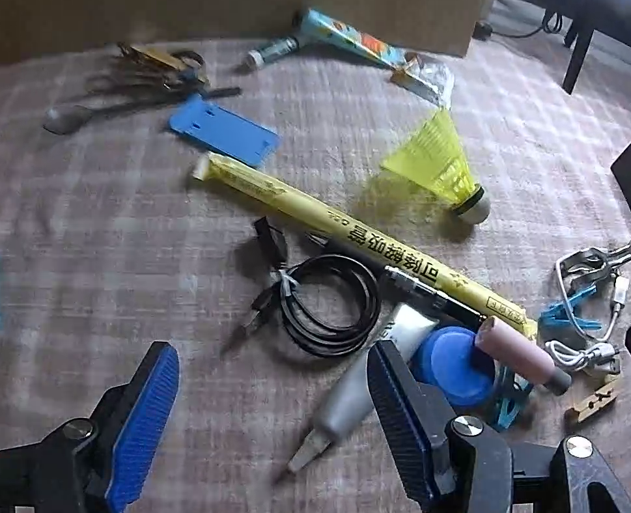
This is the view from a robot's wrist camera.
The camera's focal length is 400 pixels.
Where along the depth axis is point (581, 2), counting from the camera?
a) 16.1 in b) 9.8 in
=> a) 16.1 in
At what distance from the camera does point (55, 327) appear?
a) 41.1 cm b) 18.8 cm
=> b) 18.8 cm
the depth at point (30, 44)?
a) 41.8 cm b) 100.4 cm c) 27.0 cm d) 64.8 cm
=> c) 27.0 cm
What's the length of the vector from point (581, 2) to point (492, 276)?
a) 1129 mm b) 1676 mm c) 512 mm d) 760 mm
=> c) 512 mm
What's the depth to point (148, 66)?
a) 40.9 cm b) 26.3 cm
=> b) 26.3 cm
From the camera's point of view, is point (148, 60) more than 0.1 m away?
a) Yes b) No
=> a) Yes
